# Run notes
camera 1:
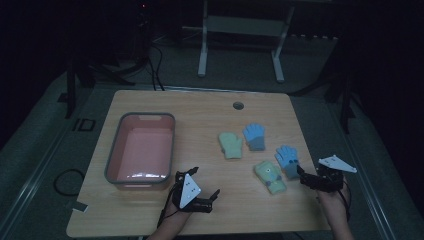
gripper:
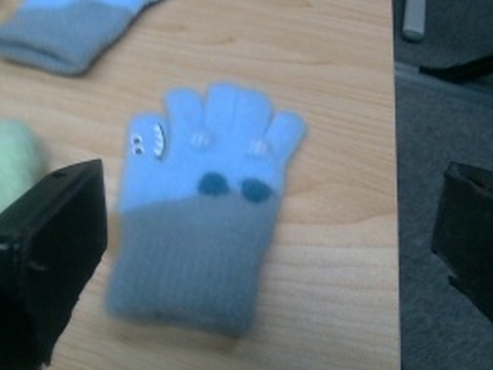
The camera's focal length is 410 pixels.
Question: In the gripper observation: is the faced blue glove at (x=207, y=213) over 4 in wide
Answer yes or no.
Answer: no

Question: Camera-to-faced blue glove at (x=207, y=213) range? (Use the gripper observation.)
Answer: Its depth is about 6.9 in.

